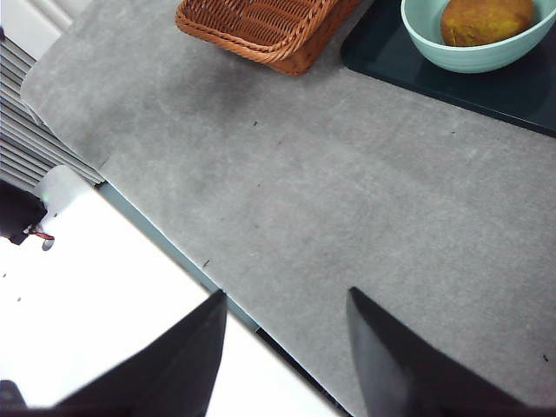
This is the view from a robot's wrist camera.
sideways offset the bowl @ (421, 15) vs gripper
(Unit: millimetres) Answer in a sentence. Lining my fingers up with the bowl takes a sideways move of 119 millimeters right.
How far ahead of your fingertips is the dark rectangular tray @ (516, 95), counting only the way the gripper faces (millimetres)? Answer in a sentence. Counting only the direction the gripper points, the dark rectangular tray is ahead of the jaw tips by 224 millimeters.
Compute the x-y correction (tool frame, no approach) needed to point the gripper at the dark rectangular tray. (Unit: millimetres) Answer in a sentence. To center the dark rectangular tray on the tool axis, the gripper moves 186 millimeters right and 42 millimeters up.
